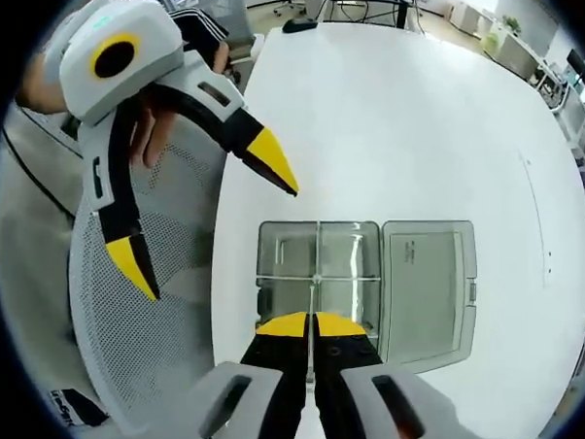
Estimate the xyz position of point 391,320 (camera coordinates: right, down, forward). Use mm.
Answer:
(103, 108, 180)

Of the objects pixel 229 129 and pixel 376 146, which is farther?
pixel 376 146

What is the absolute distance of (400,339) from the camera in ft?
0.572

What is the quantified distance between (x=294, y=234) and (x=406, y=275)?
0.134m

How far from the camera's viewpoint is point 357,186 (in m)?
0.243

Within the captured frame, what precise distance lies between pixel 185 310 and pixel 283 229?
18.7 centimetres

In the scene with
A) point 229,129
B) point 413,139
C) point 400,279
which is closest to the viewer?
point 229,129

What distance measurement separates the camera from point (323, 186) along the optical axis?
25.0 cm

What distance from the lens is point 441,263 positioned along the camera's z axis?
183 millimetres

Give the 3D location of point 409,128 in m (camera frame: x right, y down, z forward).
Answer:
(0.176, -0.140, 0.253)

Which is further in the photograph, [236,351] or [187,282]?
[187,282]

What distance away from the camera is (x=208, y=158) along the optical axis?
10.99 inches

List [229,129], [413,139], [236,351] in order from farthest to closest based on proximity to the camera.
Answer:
[413,139], [236,351], [229,129]

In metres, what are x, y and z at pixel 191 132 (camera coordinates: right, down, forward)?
(-0.143, -0.122, 0.246)

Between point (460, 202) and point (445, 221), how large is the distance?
0.075 meters

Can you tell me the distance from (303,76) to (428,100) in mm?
236

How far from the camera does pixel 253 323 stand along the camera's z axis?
0.220 meters

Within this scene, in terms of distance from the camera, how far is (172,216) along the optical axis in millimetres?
244

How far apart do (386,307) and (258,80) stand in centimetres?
43.1

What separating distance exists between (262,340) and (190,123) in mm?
282

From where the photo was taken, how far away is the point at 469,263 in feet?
0.524

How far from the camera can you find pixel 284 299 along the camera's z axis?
221 mm
